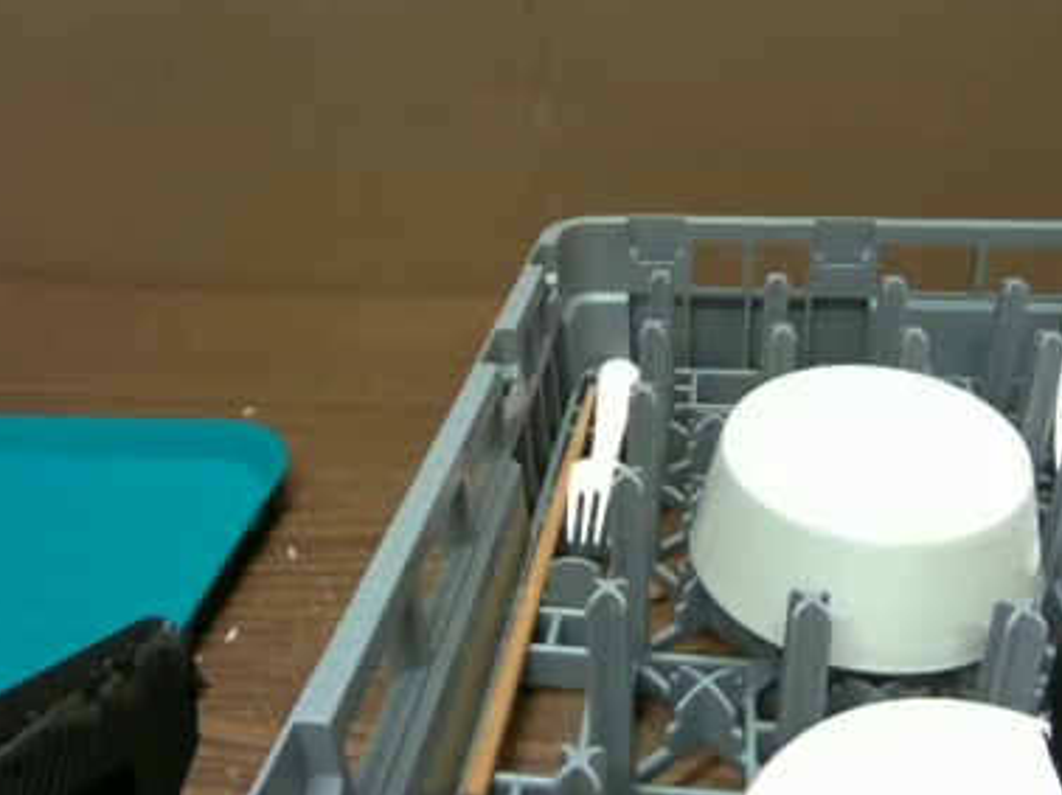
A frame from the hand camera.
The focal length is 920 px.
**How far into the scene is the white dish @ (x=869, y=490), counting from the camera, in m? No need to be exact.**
0.27 m.

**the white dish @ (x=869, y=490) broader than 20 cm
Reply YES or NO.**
NO.

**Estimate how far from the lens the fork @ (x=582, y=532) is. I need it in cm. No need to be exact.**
36 cm.

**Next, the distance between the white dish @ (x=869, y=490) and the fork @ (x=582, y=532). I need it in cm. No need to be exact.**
13 cm.

